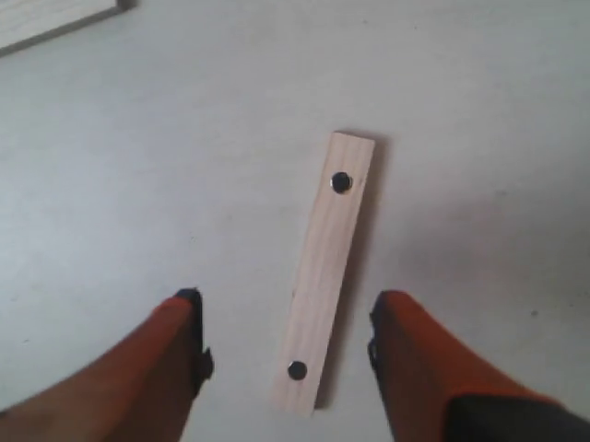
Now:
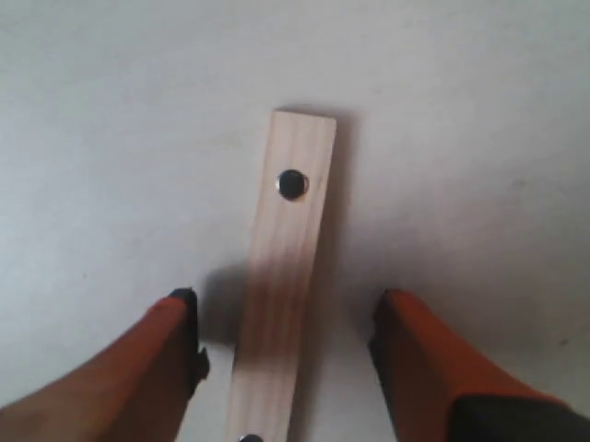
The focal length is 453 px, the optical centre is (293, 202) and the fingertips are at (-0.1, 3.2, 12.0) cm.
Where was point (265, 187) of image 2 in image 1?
[323, 183]
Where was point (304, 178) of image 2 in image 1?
[350, 178]
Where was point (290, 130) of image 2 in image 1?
[343, 145]
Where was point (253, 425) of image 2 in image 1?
[300, 354]
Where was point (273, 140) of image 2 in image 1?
[330, 151]
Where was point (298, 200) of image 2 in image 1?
[344, 193]
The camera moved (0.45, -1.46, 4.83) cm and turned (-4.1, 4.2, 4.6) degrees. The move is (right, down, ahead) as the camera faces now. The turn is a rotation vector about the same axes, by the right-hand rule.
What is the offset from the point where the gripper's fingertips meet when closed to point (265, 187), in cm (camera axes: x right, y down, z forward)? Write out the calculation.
Same point in image 1: (323, 183)
Lens distortion: small
With the camera's turn undone = (323, 183) rotated by (4.1, -4.2, -4.6) degrees = (287, 149)
Parallax in y = 149 - 187 = -38 px
Pixels from centre = 149 - 202 = -53 px
Depth = (focal length * move down - pixels from centre * move ahead) / parallax = (453 * (-1.46) - (-53) * 4.83) / (-38) = (-661.38 - (-255.99)) / (-38) = -405.39 / (-38) = 10.7 cm
Right of the camera = (x - centre x) * depth / focal length = (265 - 293) * 10.7 / 453 = -0.7 cm
Down from the camera = (y - centre y) * depth / focal length = (187 - 202) * 10.7 / 453 = -0.4 cm
From the fingertips = (right, down, depth) - fingertips = (-0.7, -0.4, 10.7) - (-0.1, 3.2, 12.0) = (-0.6, -3.6, -1.3) cm
Would closing now pinch that exact spot? no
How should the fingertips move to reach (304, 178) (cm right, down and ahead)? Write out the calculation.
Same point in image 1: (350, 178)
Lens distortion: small
With the camera's turn undone = (350, 178) rotated by (4.1, -4.2, -4.6) degrees = (313, 142)
Parallax in y = 142 - 178 = -36 px
Pixels from centre = 142 - 202 = -60 px
Depth = (focal length * move down - pixels from centre * move ahead) / parallax = (453 * (-1.46) - (-60) * 4.83) / (-36) = (-661.38 - (-289.8)) / (-36) = -371.58 / (-36) = 10.3 cm
Right of the camera = (x - centre x) * depth / focal length = (304 - 293) * 10.3 / 453 = 0.3 cm
Down from the camera = (y - centre y) * depth / focal length = (178 - 202) * 10.3 / 453 = -0.5 cm
From the fingertips = (right, down, depth) - fingertips = (0.3, -0.5, 10.3) - (-0.1, 3.2, 12.0) = (0.4, -3.7, -1.7) cm
Would closing now pinch that exact spot? no
